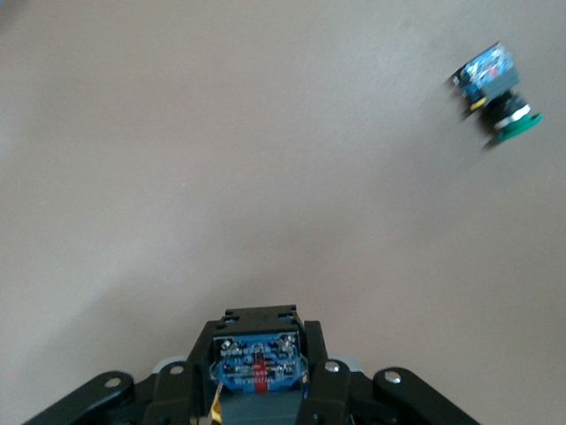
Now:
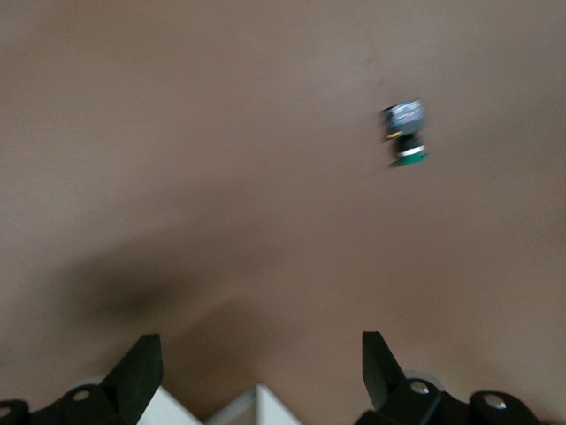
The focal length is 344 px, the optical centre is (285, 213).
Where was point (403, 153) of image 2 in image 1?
[501, 123]
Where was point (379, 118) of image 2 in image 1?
[450, 88]
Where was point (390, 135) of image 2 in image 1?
[474, 106]
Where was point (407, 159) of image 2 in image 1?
[510, 130]
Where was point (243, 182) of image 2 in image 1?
[295, 233]
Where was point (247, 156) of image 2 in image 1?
[289, 198]
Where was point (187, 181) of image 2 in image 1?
[226, 252]
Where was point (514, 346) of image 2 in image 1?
out of view
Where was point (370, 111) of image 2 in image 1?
[433, 84]
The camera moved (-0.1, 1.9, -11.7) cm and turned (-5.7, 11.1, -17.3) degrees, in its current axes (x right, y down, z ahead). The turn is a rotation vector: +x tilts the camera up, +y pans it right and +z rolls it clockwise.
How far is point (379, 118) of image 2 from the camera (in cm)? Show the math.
Same point in image 1: (450, 88)
Lens distortion: small
With the camera's turn undone = (450, 88) rotated by (5.7, -11.1, 17.3) degrees = (411, 103)
Disparity in x = 411 - 379 = 32 px
Pixels from centre = 411 - 285 = 126 px
Depth = (focal length * move right - pixels from centre * move ahead) / disparity = (344 * (-0.1) - 126 * (-11.7)) / 32 = (-34.4 - (-1474.2)) / 32 = 1439.8 / 32 = 45.0 cm
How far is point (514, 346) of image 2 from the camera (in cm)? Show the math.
Same point in image 1: out of view, so can't triangulate
Depth ≈ 55.0 cm
